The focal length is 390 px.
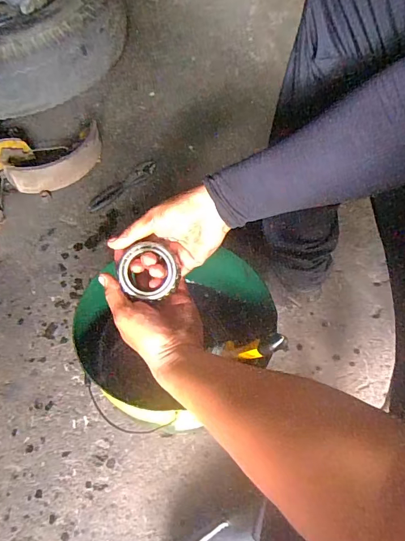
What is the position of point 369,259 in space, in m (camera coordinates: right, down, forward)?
(0.337, -0.022, 0.814)

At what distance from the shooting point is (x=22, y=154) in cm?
90.7

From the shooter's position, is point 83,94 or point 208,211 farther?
point 83,94

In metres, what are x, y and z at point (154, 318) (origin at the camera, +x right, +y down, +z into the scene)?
(-0.055, 0.055, 0.438)

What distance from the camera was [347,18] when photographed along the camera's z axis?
1.443 feet

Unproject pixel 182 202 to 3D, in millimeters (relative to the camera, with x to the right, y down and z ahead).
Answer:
(-25, -81, 464)

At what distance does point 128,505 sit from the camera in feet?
1.889

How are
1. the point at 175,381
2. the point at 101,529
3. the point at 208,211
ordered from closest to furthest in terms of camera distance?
the point at 175,381, the point at 208,211, the point at 101,529

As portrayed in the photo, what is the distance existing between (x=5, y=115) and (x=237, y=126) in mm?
629

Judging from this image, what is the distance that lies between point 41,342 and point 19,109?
64.9cm

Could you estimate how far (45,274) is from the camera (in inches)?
31.22

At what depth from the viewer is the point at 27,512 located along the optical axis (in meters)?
0.568

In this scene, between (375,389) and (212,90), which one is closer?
(375,389)

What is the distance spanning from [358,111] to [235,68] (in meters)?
0.962

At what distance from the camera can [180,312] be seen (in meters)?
0.477

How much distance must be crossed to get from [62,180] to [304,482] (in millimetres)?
837

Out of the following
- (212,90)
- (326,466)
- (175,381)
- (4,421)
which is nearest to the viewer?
(326,466)

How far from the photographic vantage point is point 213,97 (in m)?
1.143

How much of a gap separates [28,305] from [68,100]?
0.596 m

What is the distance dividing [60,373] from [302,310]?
1.530ft

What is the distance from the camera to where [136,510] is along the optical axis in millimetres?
572

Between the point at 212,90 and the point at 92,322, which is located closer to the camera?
the point at 92,322

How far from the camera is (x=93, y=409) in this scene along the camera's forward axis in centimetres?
64.6
